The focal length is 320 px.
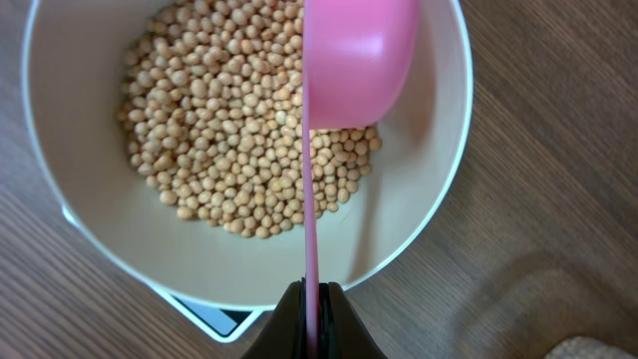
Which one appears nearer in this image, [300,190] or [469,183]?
[300,190]

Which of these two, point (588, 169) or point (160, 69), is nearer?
point (160, 69)

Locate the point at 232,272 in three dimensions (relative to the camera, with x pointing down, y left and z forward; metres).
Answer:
(0.043, 0.038, 0.148)

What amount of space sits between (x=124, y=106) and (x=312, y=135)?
0.313 ft

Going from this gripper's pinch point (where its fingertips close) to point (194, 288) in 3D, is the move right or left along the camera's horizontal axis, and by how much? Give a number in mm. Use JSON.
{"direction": "left", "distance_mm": 50}

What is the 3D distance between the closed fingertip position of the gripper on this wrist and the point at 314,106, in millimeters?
66

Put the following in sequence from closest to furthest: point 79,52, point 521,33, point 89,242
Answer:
point 79,52
point 521,33
point 89,242

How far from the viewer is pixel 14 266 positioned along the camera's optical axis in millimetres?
237

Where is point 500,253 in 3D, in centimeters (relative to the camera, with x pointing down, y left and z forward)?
(5.3, -13.2, 22.9)

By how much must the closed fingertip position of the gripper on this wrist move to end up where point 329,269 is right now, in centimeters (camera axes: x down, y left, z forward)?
(0.5, -0.6, 4.6)

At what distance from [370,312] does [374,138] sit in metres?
0.13

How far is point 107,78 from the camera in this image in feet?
0.49

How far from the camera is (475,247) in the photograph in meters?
0.23

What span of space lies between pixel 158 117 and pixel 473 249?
0.22m

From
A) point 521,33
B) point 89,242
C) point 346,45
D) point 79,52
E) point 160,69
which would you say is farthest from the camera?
point 89,242

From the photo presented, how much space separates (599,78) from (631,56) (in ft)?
0.08

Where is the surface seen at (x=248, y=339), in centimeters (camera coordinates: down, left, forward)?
(11.9, 5.0, 23.9)

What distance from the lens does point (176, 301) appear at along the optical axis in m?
0.22

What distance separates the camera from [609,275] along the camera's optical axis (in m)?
0.23

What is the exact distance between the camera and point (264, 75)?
169 millimetres

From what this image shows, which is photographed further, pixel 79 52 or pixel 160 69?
pixel 160 69

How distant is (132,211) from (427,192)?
0.13 metres

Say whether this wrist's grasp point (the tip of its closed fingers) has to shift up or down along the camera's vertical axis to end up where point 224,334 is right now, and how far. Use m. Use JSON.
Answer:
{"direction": "down", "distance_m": 0.073}

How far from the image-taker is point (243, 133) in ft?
0.56

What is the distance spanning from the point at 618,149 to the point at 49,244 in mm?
410

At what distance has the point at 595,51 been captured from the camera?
0.702ft

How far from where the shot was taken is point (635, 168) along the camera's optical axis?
22.2 centimetres
